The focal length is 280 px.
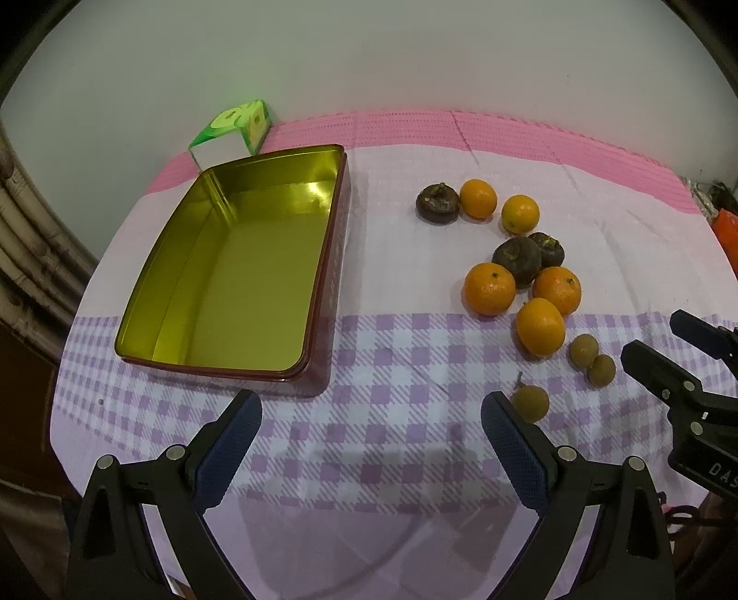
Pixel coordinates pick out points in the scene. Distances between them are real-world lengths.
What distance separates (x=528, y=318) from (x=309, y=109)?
1.518 feet

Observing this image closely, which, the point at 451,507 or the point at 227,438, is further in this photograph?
the point at 451,507

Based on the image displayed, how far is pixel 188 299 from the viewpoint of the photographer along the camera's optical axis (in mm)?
230

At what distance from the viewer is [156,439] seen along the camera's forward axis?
0.17m

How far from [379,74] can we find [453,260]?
0.35 metres

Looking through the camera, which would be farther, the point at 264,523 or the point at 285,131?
the point at 285,131

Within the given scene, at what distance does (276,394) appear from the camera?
0.18 meters

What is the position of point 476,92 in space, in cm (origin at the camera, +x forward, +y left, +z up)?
(34.1, -17.6, 36.5)

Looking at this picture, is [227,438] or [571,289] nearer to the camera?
[227,438]

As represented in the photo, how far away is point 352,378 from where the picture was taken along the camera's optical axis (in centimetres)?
18.7

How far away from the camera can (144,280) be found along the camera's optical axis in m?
0.19

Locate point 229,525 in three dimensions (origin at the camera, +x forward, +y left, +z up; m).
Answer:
(0.137, 0.097, -0.145)

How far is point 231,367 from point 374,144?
318 mm

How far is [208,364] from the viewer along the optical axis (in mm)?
198

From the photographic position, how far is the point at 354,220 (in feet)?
0.85

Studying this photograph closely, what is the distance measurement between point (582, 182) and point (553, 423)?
328mm

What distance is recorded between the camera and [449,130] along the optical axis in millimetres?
346

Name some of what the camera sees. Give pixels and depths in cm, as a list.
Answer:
- empty tin (230, 259): 24.9 cm
- purple checked cloth (392, 369): 18.8 cm
